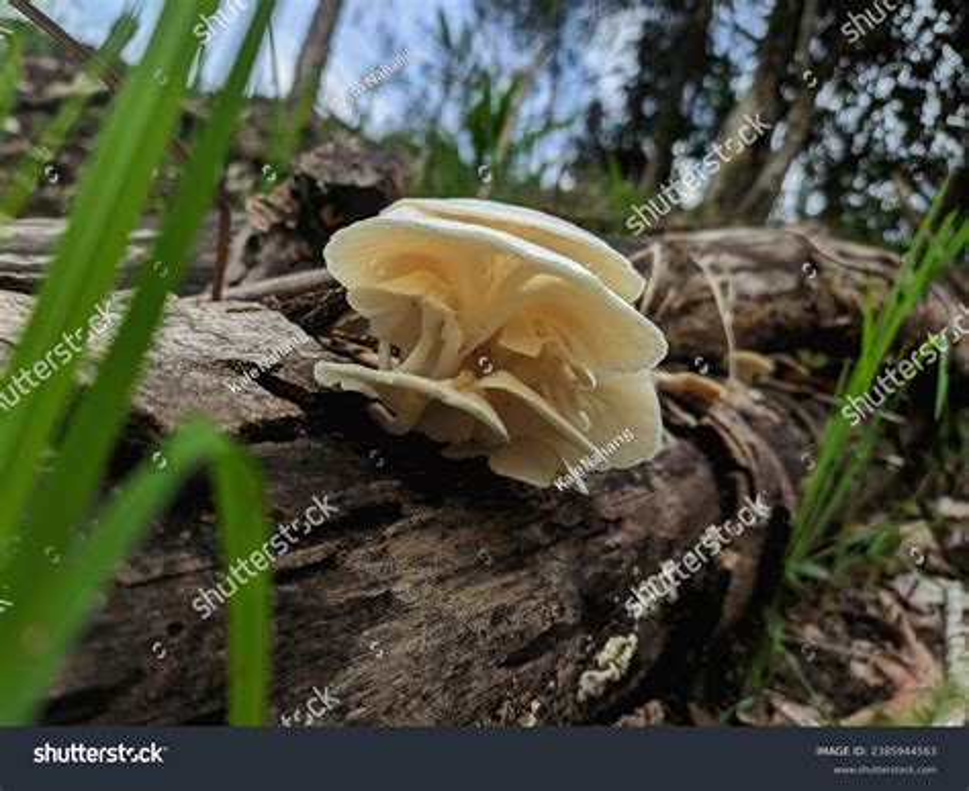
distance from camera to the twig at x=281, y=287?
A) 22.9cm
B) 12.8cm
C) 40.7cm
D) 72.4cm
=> C
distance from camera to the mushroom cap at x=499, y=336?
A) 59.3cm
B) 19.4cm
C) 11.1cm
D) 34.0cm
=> D
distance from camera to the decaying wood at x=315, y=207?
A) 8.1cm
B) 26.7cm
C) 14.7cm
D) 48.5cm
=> D
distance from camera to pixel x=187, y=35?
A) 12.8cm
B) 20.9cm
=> B
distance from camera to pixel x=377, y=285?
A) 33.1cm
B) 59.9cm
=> A
